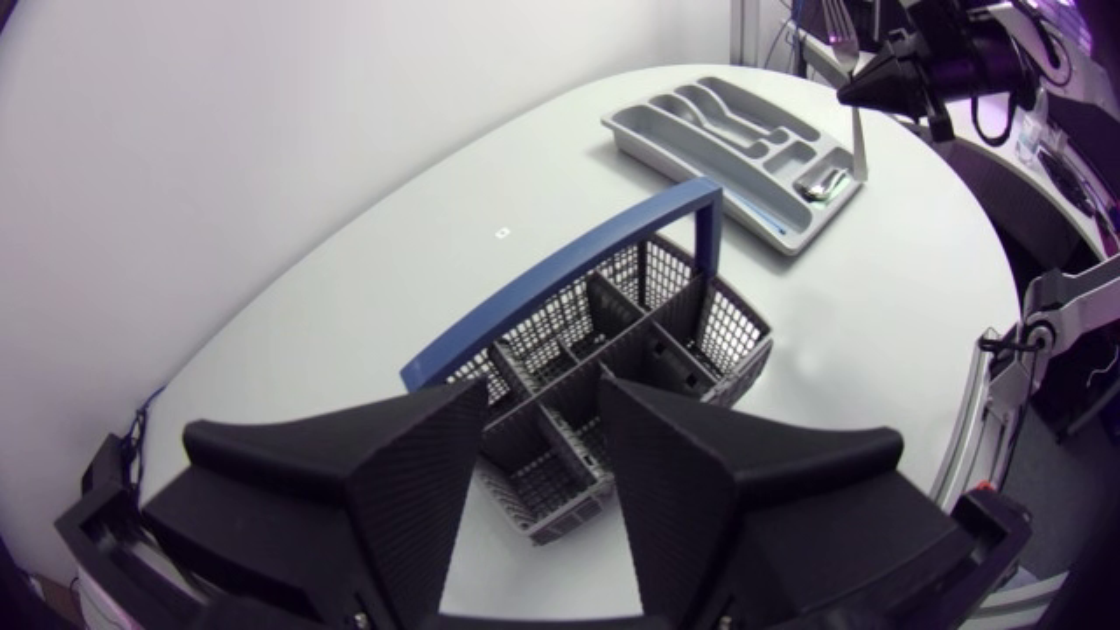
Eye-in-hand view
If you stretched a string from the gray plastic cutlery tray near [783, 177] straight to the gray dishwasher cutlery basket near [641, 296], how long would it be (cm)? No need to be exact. 32 centimetres.
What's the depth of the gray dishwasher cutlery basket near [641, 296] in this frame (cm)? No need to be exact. 38 centimetres.
